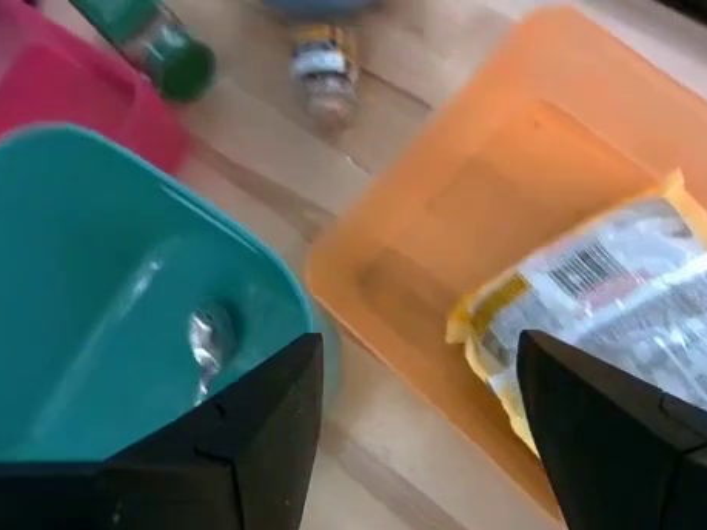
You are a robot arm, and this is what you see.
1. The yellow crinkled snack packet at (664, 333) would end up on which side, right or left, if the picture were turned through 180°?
left
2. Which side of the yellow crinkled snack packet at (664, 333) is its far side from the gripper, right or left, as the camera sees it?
right
